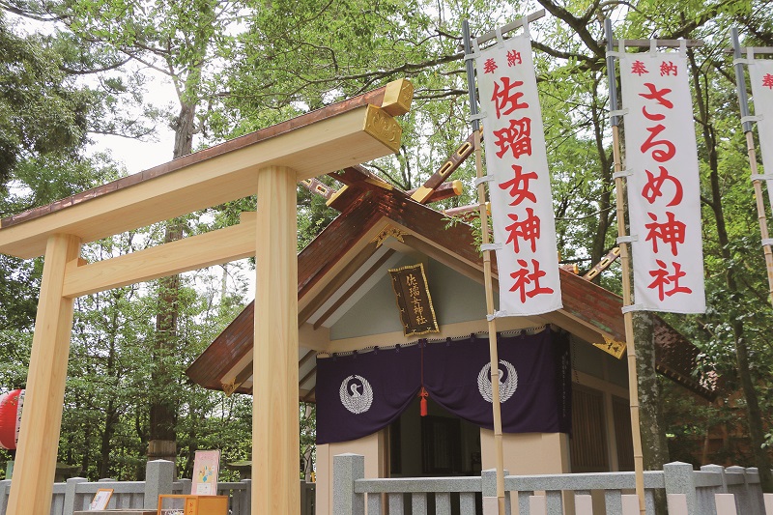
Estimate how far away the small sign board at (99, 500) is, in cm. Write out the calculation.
Edge pixels: (88, 510), (113, 489)
Real size ~ 33.6 cm
Size in the image = sqrt((113 - 88)**2 + (510 - 489)**2) = 33 px
Focal length ~ 660 px
Depth = focal length * real size / size in the image = 660 * 33.6 / 33 = 672.0 cm
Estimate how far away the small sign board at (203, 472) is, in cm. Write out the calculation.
Edge pixels: (207, 450), (203, 495)
Real size ~ 40.1 cm
Size in the image = sqrt((207 - 203)**2 + (495 - 450)**2) = 45 px
Depth = focal length * real size / size in the image = 660 * 40.1 / 45 = 588.1 cm
